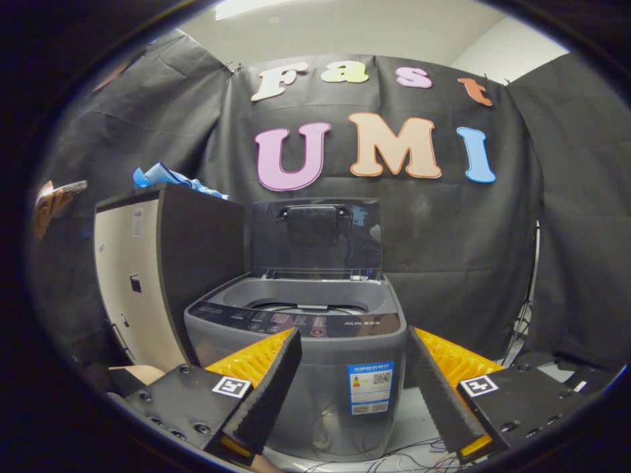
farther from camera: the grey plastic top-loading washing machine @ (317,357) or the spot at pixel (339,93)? the spot at pixel (339,93)
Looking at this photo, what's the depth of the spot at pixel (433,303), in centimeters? 65.8 centimetres
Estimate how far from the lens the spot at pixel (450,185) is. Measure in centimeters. 65.5 centimetres
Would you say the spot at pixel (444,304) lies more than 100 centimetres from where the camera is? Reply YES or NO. NO
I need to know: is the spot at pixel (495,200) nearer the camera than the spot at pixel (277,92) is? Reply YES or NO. YES
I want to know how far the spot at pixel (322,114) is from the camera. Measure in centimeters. 72.5 centimetres
